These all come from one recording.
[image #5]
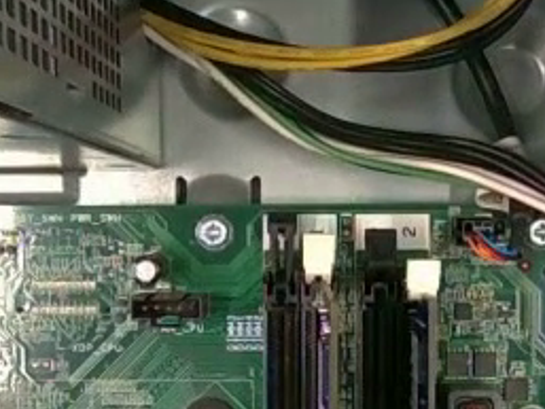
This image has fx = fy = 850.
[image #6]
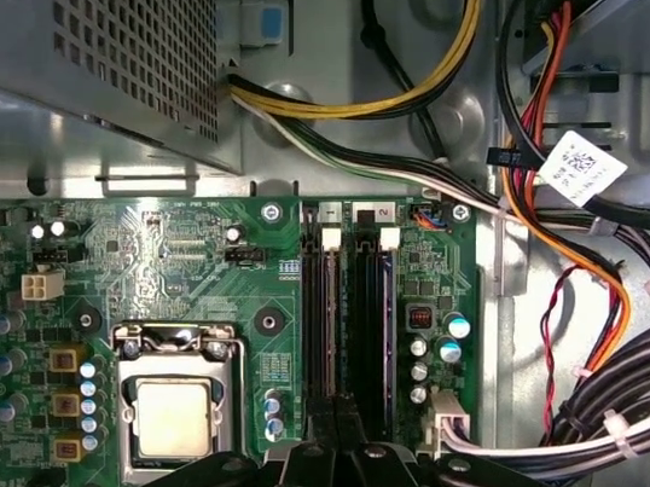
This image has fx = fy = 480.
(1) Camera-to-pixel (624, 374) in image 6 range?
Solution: Approximately 13.0 centimetres.
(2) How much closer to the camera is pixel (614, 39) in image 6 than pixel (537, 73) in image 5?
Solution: 4.5 centimetres.
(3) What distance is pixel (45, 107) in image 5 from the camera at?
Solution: Approximately 11.7 centimetres.
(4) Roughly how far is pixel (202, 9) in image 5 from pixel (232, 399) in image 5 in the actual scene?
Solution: Approximately 9.0 centimetres.
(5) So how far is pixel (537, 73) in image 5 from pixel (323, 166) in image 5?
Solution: Approximately 5.3 centimetres.
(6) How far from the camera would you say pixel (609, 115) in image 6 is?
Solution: Approximately 18.6 centimetres.
